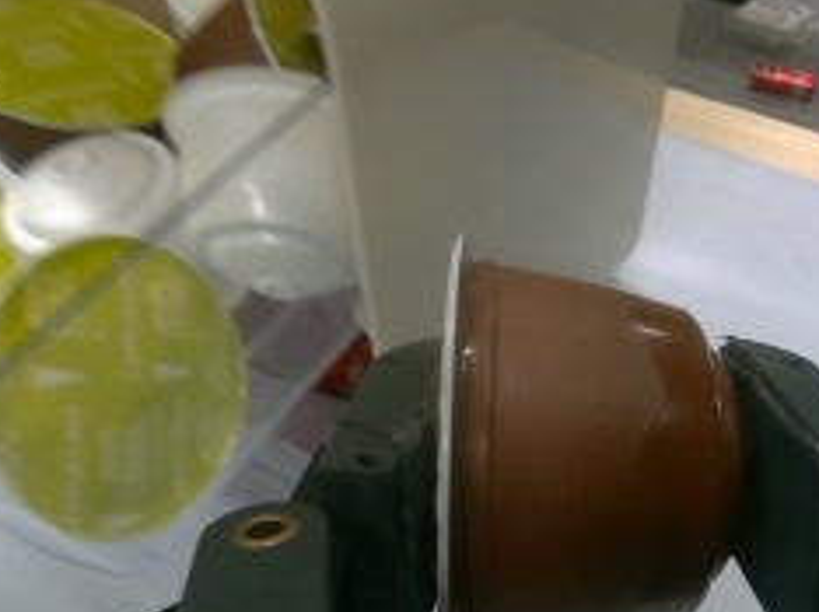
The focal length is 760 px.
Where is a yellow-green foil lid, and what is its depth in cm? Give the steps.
Position in the image: (113, 361)
Endpoints: (11, 289), (209, 487)
Apparent size = sqrt((209 - 11)**2 + (487 - 289)**2) = 280 px
Real size ~ 5.0 cm
Distance from the camera = focal length * real size / apparent size = 760 * 5.0 / 280 = 13.6 cm
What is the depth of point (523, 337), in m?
0.085
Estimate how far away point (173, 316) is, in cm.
14.0
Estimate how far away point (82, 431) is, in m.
0.125
